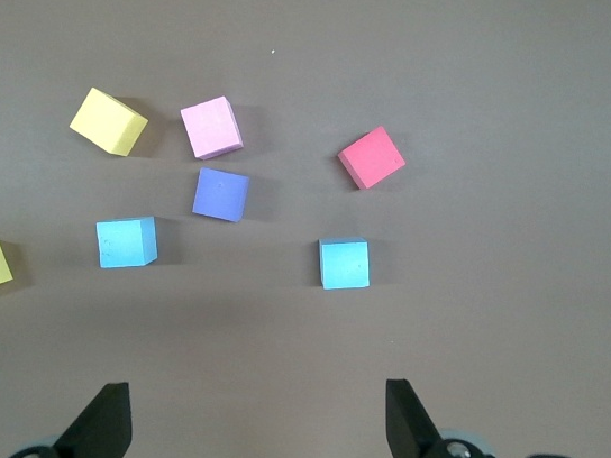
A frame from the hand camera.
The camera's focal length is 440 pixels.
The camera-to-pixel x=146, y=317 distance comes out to 627 millimetres.
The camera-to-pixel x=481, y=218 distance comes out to 626 millimetres.
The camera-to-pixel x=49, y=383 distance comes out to 630 millimetres.
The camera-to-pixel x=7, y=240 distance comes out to 610 millimetres.
